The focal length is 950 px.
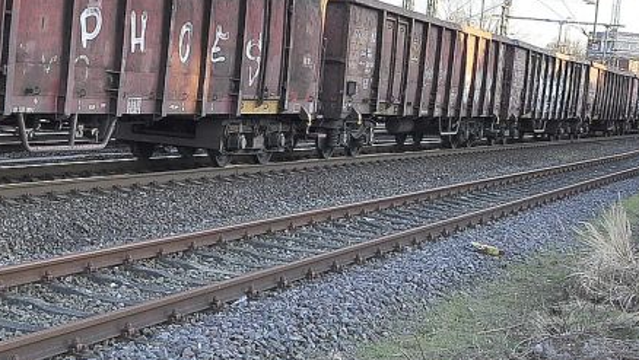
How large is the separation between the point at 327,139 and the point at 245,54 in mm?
4747

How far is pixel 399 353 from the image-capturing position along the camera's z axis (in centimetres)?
735

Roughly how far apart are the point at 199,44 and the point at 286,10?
2.88 m

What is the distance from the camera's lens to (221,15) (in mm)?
14456

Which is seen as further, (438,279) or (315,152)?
(315,152)

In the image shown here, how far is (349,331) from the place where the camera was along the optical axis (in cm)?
769

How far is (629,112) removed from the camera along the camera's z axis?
52539 millimetres

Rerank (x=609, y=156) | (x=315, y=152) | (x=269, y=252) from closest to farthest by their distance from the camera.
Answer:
(x=269, y=252) < (x=315, y=152) < (x=609, y=156)

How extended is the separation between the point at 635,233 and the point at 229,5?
670 centimetres

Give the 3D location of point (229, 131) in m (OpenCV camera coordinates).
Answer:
(-1.47, -0.79, 15.60)

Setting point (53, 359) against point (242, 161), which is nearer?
point (53, 359)

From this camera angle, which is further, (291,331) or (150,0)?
(150,0)

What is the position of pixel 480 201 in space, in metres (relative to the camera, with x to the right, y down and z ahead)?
(2.53, 0.34, 15.79)

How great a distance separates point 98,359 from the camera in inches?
238

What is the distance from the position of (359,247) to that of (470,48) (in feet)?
56.1

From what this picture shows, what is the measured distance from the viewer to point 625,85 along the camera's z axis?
50957mm

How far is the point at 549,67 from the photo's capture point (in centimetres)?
3470

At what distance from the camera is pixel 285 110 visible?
54.9ft

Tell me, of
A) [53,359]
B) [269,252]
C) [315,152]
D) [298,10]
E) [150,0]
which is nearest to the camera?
[53,359]

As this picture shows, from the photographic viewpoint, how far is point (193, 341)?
21.7ft

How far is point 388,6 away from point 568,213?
6.50 meters

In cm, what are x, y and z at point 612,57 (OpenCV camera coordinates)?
(2051, -877, 7095)

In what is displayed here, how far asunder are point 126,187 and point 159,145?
145 inches
